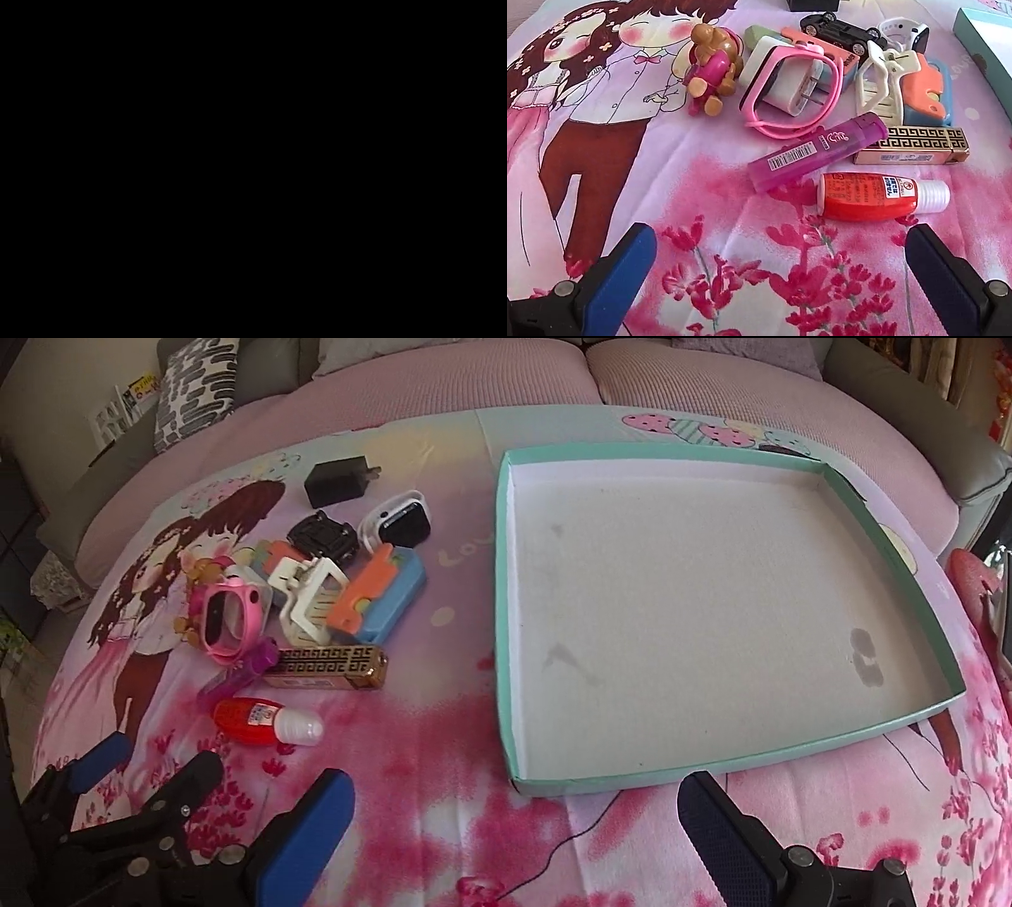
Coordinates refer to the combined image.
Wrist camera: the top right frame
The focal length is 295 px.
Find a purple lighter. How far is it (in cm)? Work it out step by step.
Position in the image: (818, 152)
Edges: (751, 180), (882, 121)
Size in the image = √((882 − 751)² + (180 − 121)²) = 144 px
Real size ≈ 8.0 cm
Depth = focal length × real size / size in the image = 295 × 8.0 / 144 = 16.4 cm
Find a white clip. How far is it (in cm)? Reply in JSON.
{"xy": [883, 80], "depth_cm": 17.3}
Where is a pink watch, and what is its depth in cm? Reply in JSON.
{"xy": [794, 88], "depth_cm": 18.0}
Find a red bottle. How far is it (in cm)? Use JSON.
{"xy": [868, 203], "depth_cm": 14.0}
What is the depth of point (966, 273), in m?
0.069
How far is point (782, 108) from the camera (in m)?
0.187
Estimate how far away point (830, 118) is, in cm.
19.7
